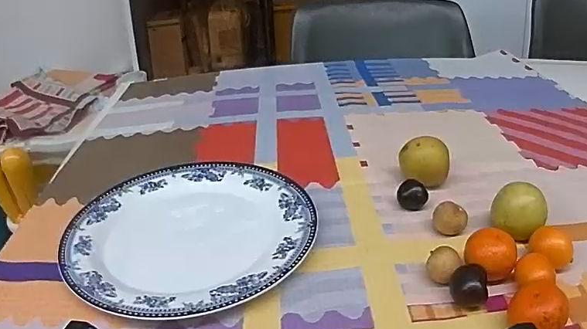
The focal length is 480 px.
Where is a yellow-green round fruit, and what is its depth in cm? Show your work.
Location: (424, 156)
Opposite edges: (401, 149), (448, 170)
Apparent size = sqrt((448 - 401)**2 + (170 - 149)**2) = 51 px
Actual size ~ 4.8 cm
Depth = focal length * actual size / apparent size = 480 * 4.8 / 51 = 45.2 cm
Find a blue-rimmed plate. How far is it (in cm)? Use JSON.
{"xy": [183, 239], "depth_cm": 38.5}
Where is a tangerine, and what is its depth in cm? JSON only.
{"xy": [493, 250], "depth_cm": 31.2}
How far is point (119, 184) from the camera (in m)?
0.448
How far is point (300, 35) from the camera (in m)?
0.861
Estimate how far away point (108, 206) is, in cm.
42.3
